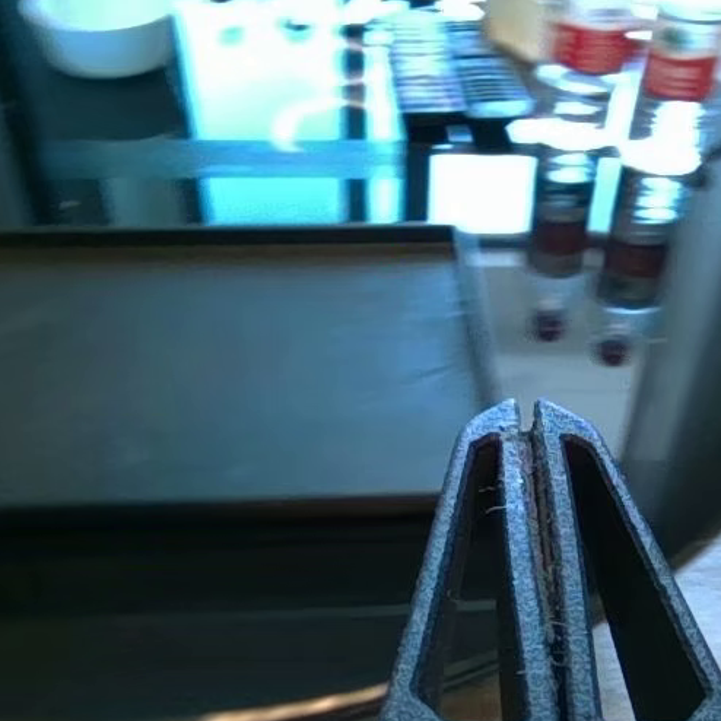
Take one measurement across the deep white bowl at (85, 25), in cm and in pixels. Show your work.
Actual size ≈ 10.6 cm
Endpoints: (32, 28), (172, 22)
Size in pixels = √((172 − 32)² + (28 − 22)²) = 140 px
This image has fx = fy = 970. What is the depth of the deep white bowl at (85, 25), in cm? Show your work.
Distance = focal length × actual size ÷ size in pixels = 970 × 10.6 ÷ 140 = 73.4 cm
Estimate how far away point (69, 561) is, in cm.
42.1
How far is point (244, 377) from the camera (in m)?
0.499
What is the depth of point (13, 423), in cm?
46.8
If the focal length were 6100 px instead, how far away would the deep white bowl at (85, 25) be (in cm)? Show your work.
Distance = focal length × actual size ÷ size in pixels = 6100 × 10.6 ÷ 140 = 461.9 cm
